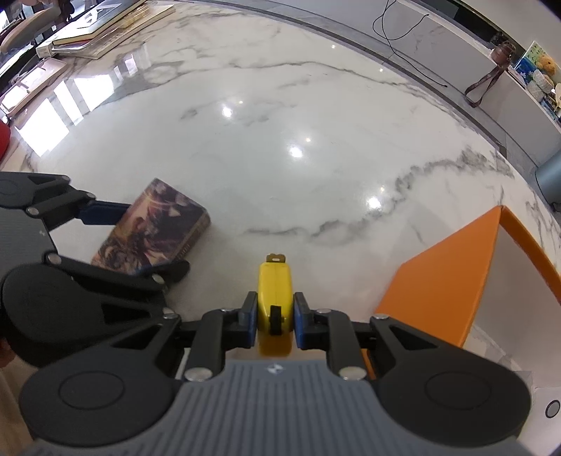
| pixel (412, 190) depth estimate | 0.238 meters. |
| pixel (119, 267) depth value | 0.164 meters. |
| Euclidean pixel (304, 21)–pixel (383, 240) | 1.517 meters. |
| range to pixel (249, 446) | 0.035 meters. |
| farther one between pixel (105, 299) and pixel (383, 240) | Pixel (383, 240). |
| pixel (56, 210) distance from lens | 0.118 meters. |
| Euclidean distance pixel (56, 210) to pixel (119, 267) | 0.063 meters. |
